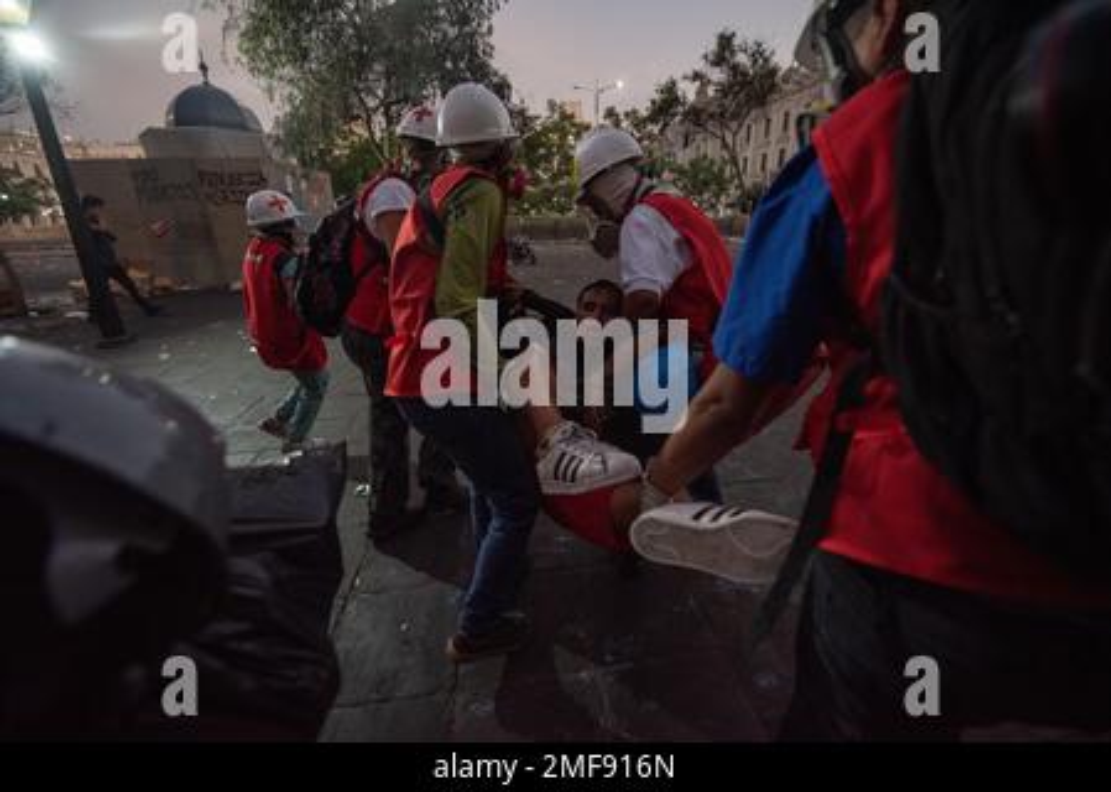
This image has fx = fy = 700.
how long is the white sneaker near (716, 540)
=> 0.30 m
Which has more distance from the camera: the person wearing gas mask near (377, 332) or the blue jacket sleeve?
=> the person wearing gas mask
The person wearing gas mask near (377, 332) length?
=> 1.51 m
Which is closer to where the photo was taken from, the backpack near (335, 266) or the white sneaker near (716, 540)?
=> the white sneaker
